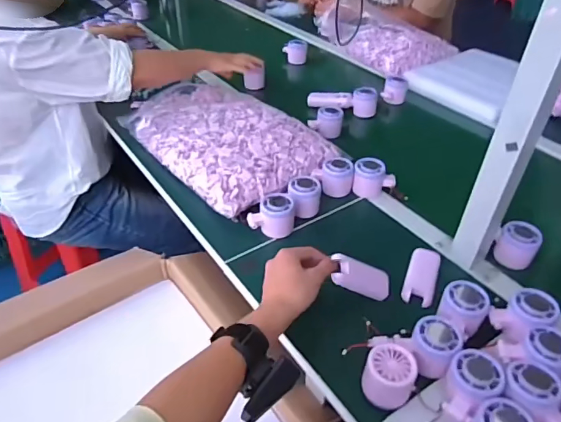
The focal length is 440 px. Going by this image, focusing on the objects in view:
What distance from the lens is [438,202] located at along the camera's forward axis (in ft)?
4.506

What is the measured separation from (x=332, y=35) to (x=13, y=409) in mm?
1297

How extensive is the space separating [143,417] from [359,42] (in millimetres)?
1264

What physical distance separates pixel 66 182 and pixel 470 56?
1108mm

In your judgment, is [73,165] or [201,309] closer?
[201,309]

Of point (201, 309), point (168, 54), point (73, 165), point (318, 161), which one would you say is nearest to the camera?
point (201, 309)

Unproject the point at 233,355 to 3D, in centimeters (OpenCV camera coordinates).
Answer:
(-4.6, 14.0, 42.8)

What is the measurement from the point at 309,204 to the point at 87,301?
422 millimetres

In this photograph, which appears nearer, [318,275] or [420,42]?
[318,275]

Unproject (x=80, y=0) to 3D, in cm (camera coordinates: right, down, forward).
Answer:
(-75.7, -79.7, 166.8)

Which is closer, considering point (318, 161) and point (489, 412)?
point (489, 412)

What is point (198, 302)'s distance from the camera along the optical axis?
0.752 m

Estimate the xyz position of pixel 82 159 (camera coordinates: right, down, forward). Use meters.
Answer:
(-0.453, -0.117, 1.006)

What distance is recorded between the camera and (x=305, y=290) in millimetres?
523

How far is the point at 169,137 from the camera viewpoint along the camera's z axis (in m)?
0.876

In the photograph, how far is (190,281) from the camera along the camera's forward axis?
2.544 ft

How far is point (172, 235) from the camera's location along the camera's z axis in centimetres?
121.1

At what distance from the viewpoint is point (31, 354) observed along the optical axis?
0.697 m

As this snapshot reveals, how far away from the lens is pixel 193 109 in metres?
1.020

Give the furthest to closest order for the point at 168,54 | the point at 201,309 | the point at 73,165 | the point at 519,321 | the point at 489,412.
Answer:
the point at 168,54 → the point at 73,165 → the point at 201,309 → the point at 519,321 → the point at 489,412

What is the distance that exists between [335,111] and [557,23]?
0.543 metres

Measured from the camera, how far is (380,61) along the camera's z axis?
1277 millimetres

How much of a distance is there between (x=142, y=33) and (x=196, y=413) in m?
1.277
